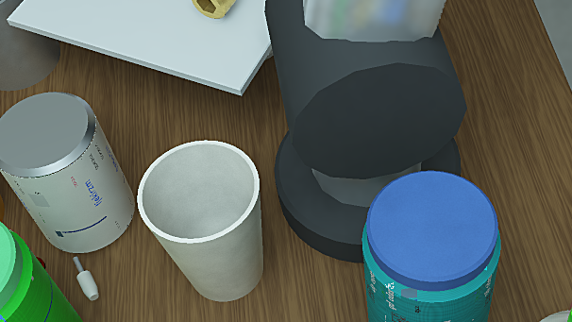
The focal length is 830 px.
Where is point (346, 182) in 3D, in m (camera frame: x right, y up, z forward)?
(0.042, -0.015, 0.574)

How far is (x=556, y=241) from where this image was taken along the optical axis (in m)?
0.598

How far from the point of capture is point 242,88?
60.2cm

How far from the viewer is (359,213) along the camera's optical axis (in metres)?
0.590

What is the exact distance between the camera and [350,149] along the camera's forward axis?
0.507 metres

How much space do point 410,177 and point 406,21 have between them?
88 millimetres

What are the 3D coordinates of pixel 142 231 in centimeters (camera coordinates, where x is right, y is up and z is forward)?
(-11.1, -5.5, 64.5)

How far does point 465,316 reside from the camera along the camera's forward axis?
0.472 m

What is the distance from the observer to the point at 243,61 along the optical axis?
24.20 inches

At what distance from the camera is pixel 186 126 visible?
0.703 m

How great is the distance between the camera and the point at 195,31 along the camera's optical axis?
0.639 meters

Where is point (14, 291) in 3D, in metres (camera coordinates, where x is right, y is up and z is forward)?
(-0.158, -0.076, 0.487)

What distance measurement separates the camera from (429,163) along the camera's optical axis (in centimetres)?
60.9

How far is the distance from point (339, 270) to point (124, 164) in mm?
205

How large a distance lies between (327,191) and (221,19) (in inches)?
6.24
